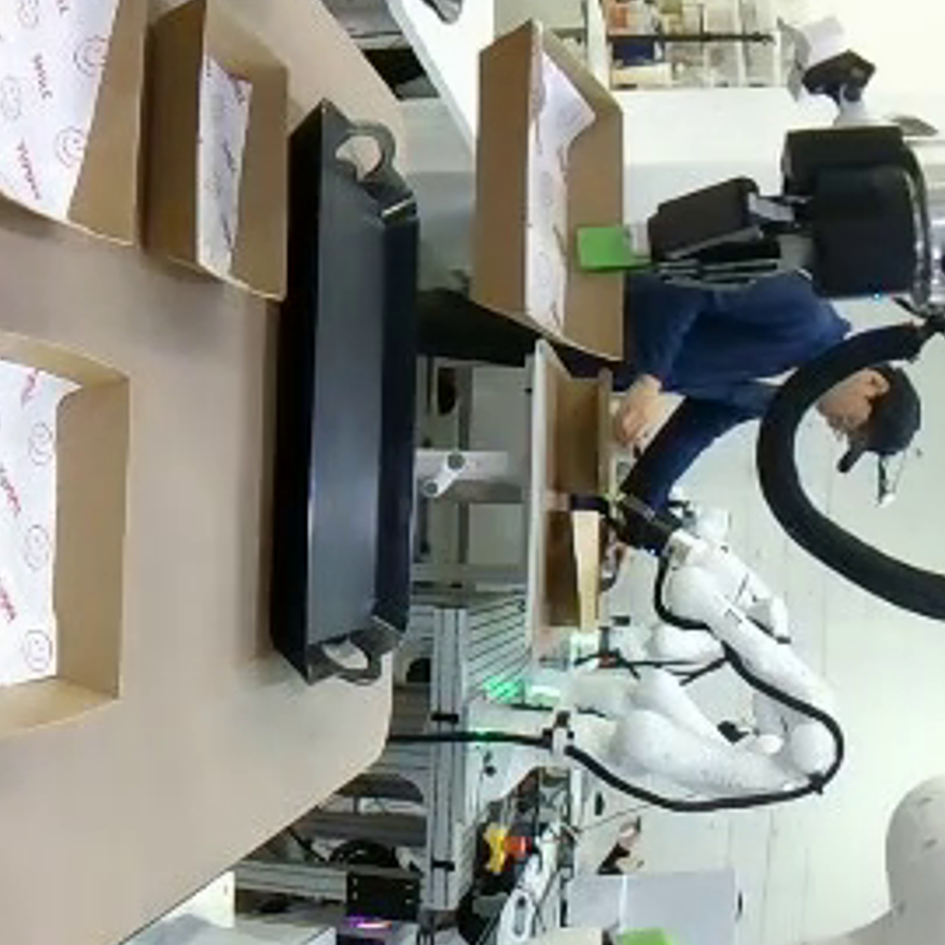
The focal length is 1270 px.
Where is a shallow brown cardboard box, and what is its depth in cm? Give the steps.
Position in the image: (92, 414)
Opposite edges: (3, 734), (18, 336)
Apparent span = sqrt((18 - 3)^2 + (734 - 336)^2) = 398 px
Actual span: about 15.9 cm
Distance = focal length * actual span / apparent span = 1270 * 15.9 / 398 = 50.7 cm
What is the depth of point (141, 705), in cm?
63.7
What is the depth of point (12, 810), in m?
0.514
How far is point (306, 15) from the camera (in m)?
0.835
